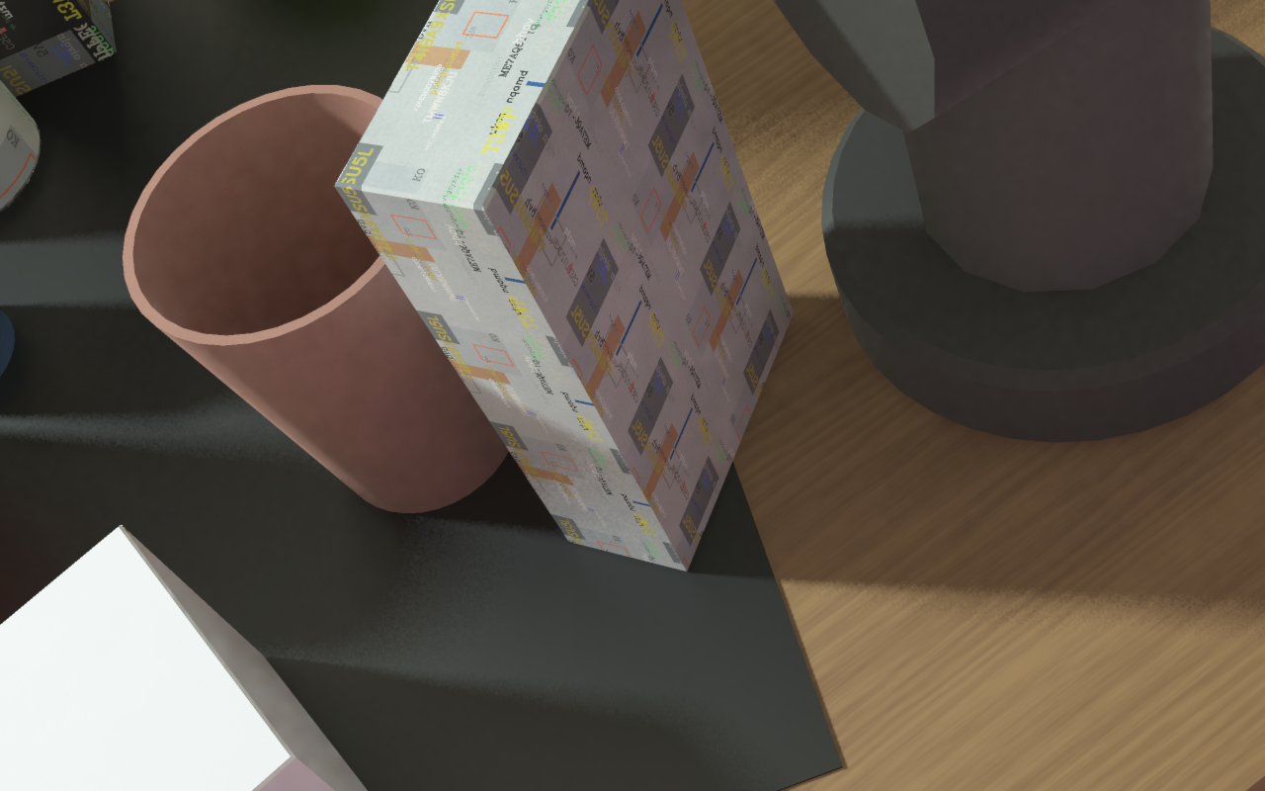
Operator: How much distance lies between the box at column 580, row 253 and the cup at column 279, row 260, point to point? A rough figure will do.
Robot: Around 15 cm.
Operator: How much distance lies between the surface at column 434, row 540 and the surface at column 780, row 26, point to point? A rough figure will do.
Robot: Around 22 cm.
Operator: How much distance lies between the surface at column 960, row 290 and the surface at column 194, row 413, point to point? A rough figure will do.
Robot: Around 26 cm.
